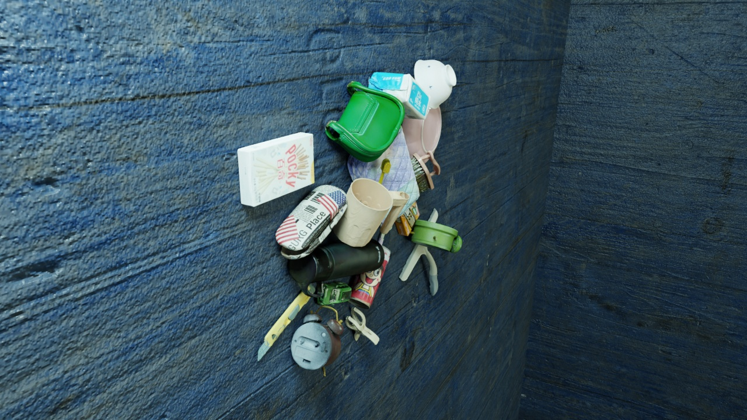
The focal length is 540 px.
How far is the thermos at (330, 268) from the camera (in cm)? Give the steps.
Edges: (295, 282), (380, 244)
True size parallel to the image plane ≈ 17.5 cm
Size in pixels = √((380 - 295)² + (282 - 244)²) = 93 px
Distance = focal length · true size / size in pixels = 540 · 17.5 / 93 = 101.6 cm
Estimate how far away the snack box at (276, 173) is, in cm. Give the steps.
Edges: (238, 169), (314, 169)
True size parallel to the image plane ≈ 11.8 cm
Size in pixels = 314 - 238 = 76 px
Distance = focal length · true size / size in pixels = 540 · 11.8 / 76 = 83.8 cm
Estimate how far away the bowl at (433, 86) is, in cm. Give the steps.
Edges: (434, 59), (434, 108)
True size parallel to the image plane ≈ 11.3 cm
Size in pixels = 108 - 59 = 49 px
Distance = focal length · true size / size in pixels = 540 · 11.3 / 49 = 124.5 cm
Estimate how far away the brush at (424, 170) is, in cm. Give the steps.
Edges: (415, 153), (424, 191)
True size parallel to the image plane ≈ 9.2 cm
Size in pixels = √((424 - 415)² + (191 - 153)²) = 39 px
Distance = focal length · true size / size in pixels = 540 · 9.2 / 39 = 127.4 cm
